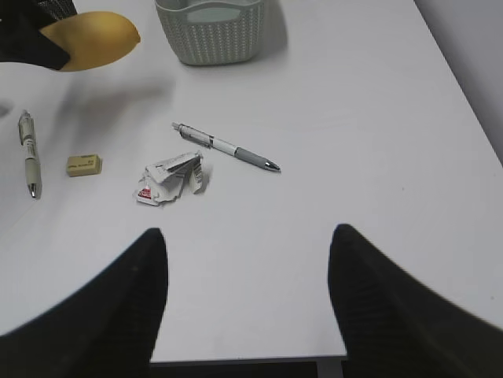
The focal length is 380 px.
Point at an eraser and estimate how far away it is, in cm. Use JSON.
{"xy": [86, 164], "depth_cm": 42.7}
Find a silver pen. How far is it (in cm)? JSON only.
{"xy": [189, 133], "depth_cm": 45.4}
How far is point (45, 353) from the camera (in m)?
0.061
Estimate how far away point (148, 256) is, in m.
0.099
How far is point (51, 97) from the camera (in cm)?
51.5
